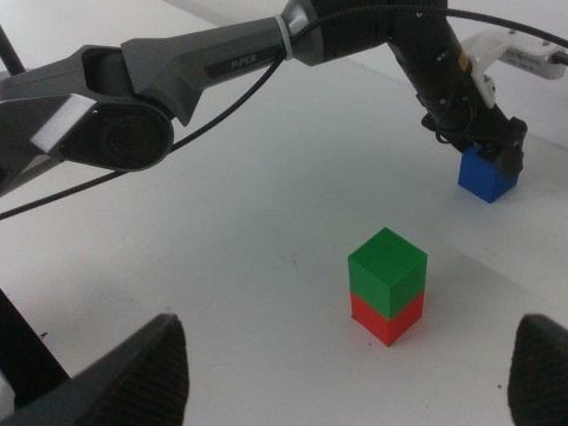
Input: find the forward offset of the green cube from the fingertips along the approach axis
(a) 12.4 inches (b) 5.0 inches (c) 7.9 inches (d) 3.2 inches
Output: a
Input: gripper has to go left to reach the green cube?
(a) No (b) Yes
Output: a
